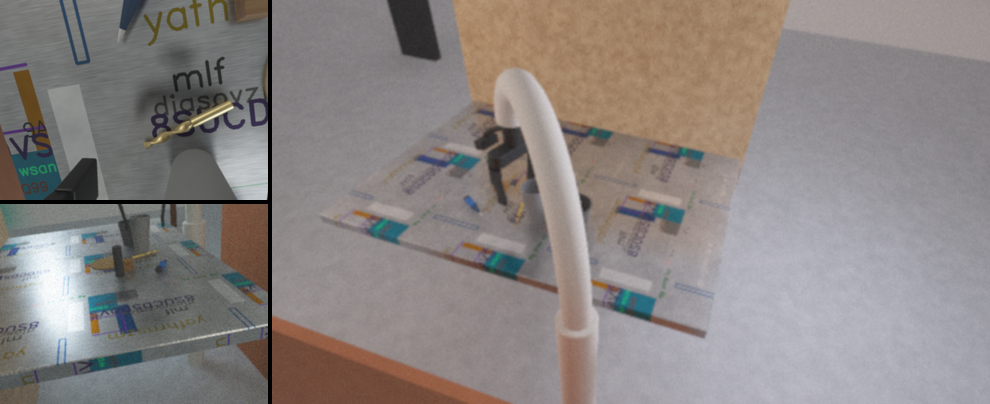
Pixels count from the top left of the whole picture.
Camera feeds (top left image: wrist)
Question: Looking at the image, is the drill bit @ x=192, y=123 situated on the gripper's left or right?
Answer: Horizontally, the drill bit @ x=192, y=123 is offset from the gripper to the right.

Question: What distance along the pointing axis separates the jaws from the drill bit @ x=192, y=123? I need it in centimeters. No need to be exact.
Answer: Moving straight along its axis, the tool tip reaches the level of the drill bit @ x=192, y=123 after 7 cm.

